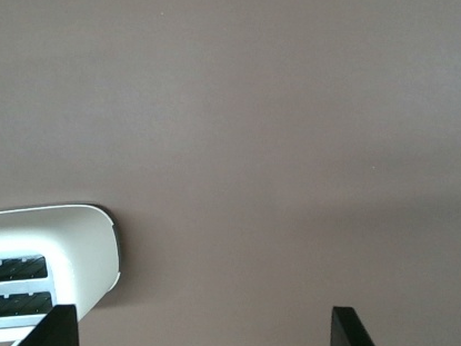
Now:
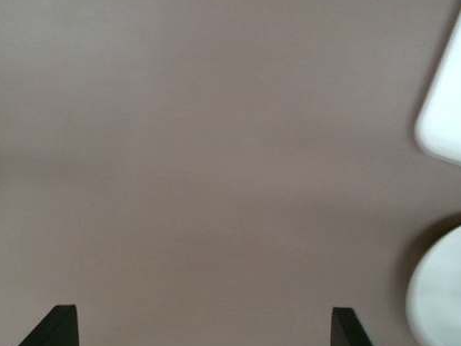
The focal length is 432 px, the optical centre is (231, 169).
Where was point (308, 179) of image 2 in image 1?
[431, 188]
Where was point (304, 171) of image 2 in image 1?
[426, 182]
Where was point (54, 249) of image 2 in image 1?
[232, 299]
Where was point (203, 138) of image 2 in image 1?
[335, 175]
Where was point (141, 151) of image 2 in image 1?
[287, 199]
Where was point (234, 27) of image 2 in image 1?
[340, 82]
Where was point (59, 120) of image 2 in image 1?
[217, 190]
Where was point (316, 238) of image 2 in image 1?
[451, 237]
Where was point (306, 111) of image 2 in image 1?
[414, 132]
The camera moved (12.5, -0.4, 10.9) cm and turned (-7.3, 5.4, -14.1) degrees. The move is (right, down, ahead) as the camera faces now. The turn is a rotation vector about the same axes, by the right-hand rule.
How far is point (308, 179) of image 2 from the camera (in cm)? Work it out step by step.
Same point in image 1: (431, 188)
Lens distortion: small
With the camera's turn undone = (431, 188) rotated by (7.3, -5.4, 14.1) degrees = (380, 175)
Shift in x = 380 − 308 = 72 px
Pixels from centre = 380 − 231 = 149 px
Depth = (focal length × move right − pixels from centre × move ahead) / shift = (432 × 12.5 − 149 × 10.9) / 72 = (5400 − 1624.1) / 72 = 3775.9 / 72 = 52.4 cm
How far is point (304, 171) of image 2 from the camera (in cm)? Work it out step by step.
Same point in image 1: (426, 182)
Lens distortion: small
With the camera's turn undone = (426, 182) rotated by (7.3, -5.4, 14.1) degrees = (377, 168)
Shift in x = 377 − 304 = 73 px
Pixels from centre = 377 − 231 = 146 px
Depth = (focal length × move right − pixels from centre × move ahead) / shift = (432 × 12.5 − 146 × 10.9) / 73 = (5400 − 1591.4) / 73 = 3808.6 / 73 = 52.2 cm
